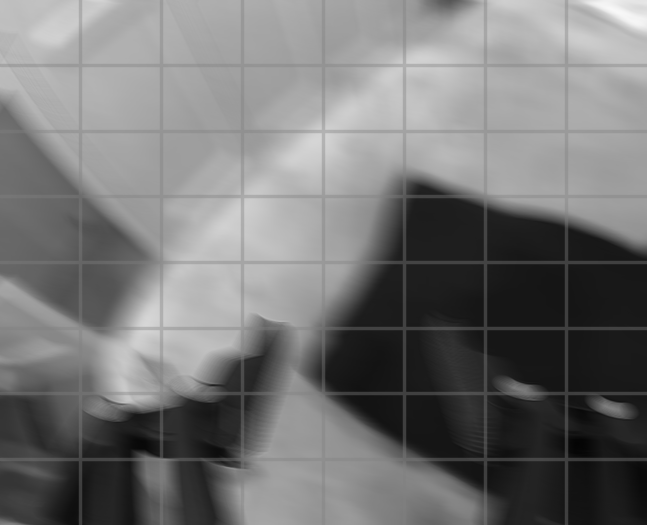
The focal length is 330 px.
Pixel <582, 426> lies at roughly 5.7 cm from the camera.
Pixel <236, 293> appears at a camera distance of 27.6 cm.
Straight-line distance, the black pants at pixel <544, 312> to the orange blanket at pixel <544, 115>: 25.8 cm.
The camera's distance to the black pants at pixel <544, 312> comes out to 18.5 cm.
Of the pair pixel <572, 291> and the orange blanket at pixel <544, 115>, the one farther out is the orange blanket at pixel <544, 115>.
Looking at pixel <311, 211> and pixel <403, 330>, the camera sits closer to pixel <403, 330>.
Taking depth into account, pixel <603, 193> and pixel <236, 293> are 35.9 cm apart.
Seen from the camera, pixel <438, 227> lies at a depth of 23.4 cm.
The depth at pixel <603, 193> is 23.0 cm.
